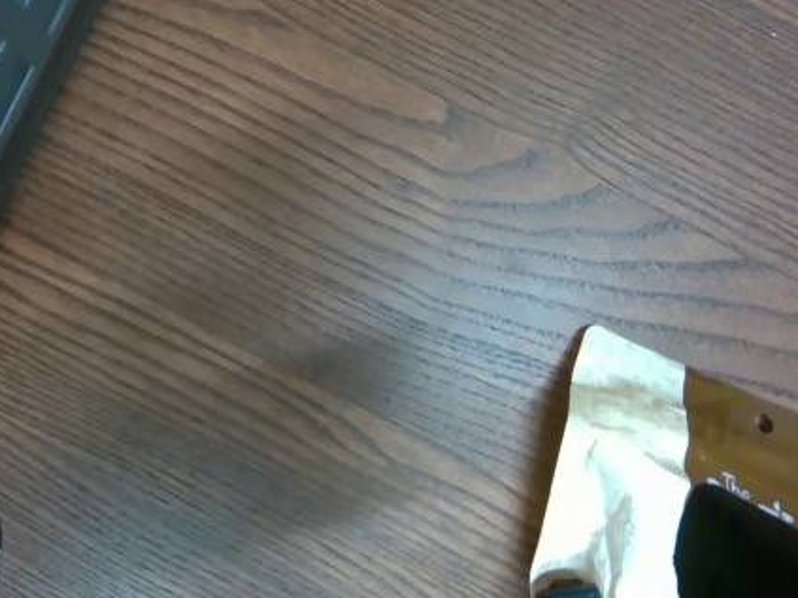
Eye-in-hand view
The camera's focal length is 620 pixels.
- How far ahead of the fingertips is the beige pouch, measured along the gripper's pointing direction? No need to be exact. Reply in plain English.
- 11 cm in the pointing direction.
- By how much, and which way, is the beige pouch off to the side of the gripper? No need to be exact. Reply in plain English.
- Maybe 13 cm to the right.
